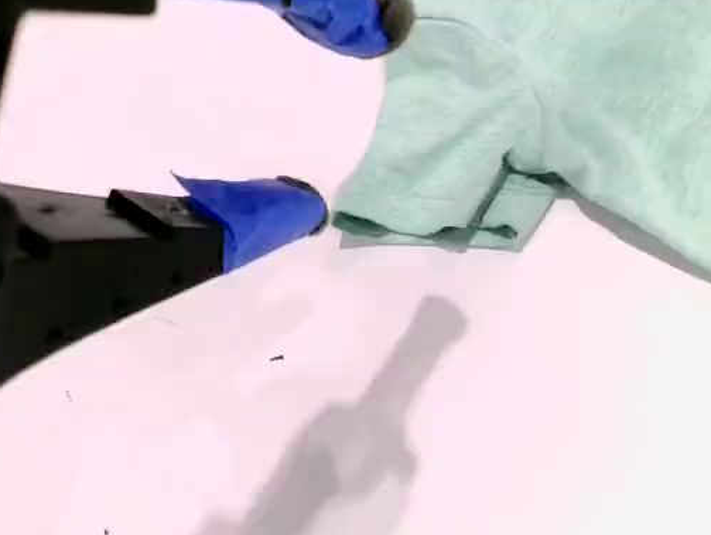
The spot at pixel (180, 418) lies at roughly 0.211 metres from the camera.
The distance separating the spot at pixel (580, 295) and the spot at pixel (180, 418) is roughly 0.138 metres.
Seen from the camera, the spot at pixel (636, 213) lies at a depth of 0.139 metres.
